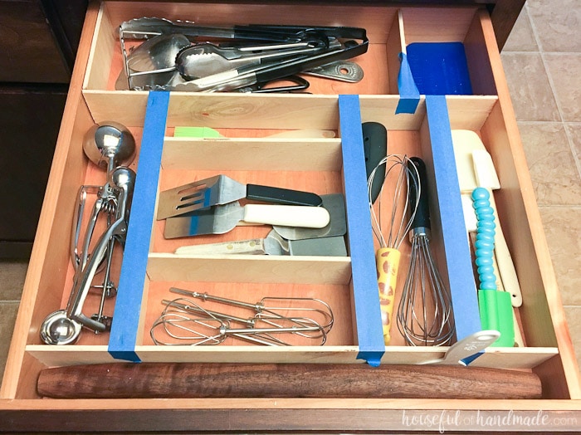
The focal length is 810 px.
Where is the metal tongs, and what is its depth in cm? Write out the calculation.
Pixel: (251, 73)
Endpoints: (124, 58), (366, 46)
Size in the image = sqrt((366 - 124)^2 + (58 - 46)^2) = 242 px
Physical size: about 29.6 cm
Depth = focal length * physical size / size in the image = 810 * 29.6 / 242 = 99.1 cm
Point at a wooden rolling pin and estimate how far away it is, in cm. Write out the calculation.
Pixel: (282, 383)
Endpoints: (37, 383), (539, 383)
Size in the image = 539 - 37 = 502 px
Physical size: about 49.5 cm
Depth = focal length * physical size / size in the image = 810 * 49.5 / 502 = 79.9 cm
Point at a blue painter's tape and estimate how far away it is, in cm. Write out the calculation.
Pixel: (140, 231)
Endpoints: (120, 358), (160, 91)
Size in the image = sqrt((160 - 120)^2 + (358 - 91)^2) = 270 px
Physical size: about 27.9 cm
Depth = focal length * physical size / size in the image = 810 * 27.9 / 270 = 83.7 cm
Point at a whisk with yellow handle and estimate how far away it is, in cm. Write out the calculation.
Pixel: (392, 227)
Endpoints: (385, 344), (397, 154)
Size in the image = sqrt((397 - 385)^2 + (344 - 154)^2) = 190 px
Physical size: about 21.4 cm
Depth = focal length * physical size / size in the image = 810 * 21.4 / 190 = 91.2 cm
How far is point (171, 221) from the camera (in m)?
0.890
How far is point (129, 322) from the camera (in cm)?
79.4
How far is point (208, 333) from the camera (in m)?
0.852
